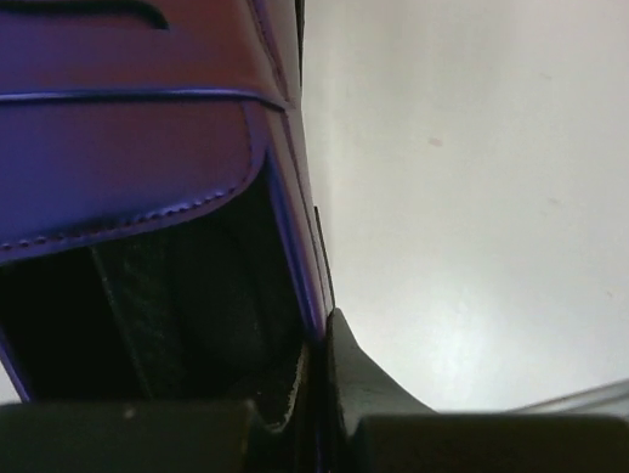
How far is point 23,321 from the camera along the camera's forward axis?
0.372 feet

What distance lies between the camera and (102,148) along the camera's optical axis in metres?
0.081

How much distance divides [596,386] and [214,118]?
1.232 feet

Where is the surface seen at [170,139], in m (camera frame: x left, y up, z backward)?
(0.025, 0.017, -0.083)

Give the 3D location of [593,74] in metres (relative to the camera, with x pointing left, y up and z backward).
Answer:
(-0.129, 0.075, -0.219)

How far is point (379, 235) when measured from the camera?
23.1cm

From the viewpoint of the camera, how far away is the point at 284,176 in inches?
3.75

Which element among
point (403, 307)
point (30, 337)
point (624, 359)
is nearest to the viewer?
point (30, 337)

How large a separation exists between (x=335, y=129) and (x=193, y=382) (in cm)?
12.1

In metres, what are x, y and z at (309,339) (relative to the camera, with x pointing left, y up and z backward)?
(0.001, -0.024, -0.110)

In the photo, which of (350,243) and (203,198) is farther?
(350,243)

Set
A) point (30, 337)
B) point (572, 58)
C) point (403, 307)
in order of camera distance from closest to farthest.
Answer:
point (30, 337), point (572, 58), point (403, 307)

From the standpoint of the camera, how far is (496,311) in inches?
10.98

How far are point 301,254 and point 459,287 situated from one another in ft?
0.590

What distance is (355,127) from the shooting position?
201 millimetres

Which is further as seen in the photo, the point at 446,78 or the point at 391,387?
the point at 446,78

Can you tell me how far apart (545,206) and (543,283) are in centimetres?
5.4

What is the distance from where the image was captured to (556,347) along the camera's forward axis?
0.312 metres

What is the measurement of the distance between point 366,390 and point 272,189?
0.042 m

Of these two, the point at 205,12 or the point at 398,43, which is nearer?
the point at 205,12

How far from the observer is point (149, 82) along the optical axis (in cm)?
8.3

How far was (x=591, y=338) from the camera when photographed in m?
0.318
